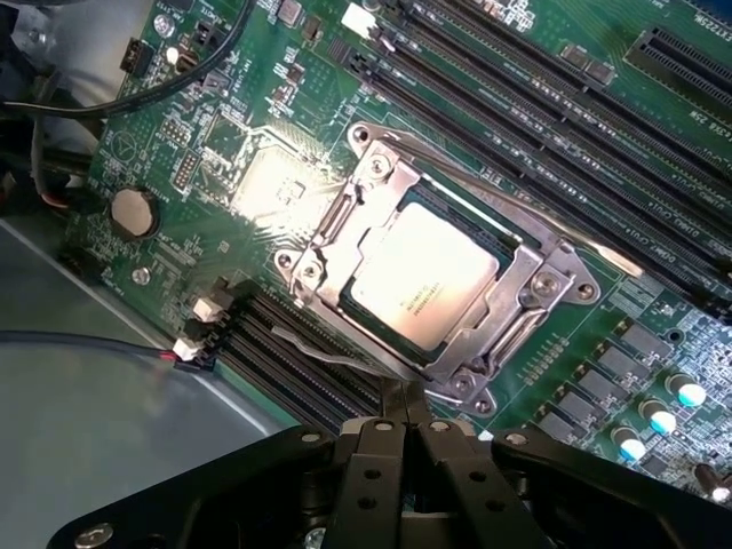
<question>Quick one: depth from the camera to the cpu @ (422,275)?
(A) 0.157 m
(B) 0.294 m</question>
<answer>(A)</answer>
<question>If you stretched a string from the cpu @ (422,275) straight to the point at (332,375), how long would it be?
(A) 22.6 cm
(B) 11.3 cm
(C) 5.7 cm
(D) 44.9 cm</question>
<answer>(C)</answer>
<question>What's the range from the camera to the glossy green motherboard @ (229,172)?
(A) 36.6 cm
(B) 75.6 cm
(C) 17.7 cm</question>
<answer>(C)</answer>
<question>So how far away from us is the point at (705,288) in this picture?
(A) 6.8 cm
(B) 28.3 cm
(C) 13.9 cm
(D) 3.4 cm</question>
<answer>(C)</answer>
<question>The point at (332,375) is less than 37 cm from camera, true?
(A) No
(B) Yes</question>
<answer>(B)</answer>
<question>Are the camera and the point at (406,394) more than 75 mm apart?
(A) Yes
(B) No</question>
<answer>(A)</answer>
